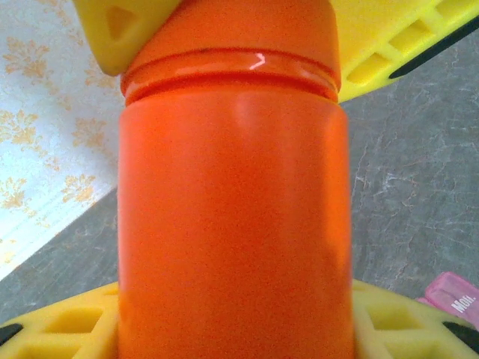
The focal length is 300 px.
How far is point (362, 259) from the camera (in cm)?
26.4
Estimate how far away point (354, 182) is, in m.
0.327
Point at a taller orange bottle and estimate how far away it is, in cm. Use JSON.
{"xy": [235, 246], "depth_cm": 5.1}
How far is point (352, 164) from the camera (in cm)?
34.8
